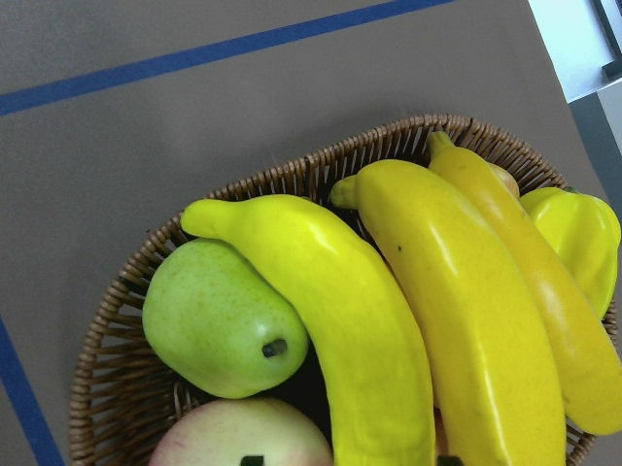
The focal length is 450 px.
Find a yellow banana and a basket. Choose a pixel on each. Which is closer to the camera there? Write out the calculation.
Yellow banana: at (496, 381), depth ~ 14.5 cm
Basket: at (128, 397), depth ~ 20.1 cm
Comparison: 14.5 < 20.1
Answer: yellow banana
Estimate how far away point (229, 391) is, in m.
0.172
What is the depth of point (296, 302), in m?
0.155
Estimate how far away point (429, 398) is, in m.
0.149
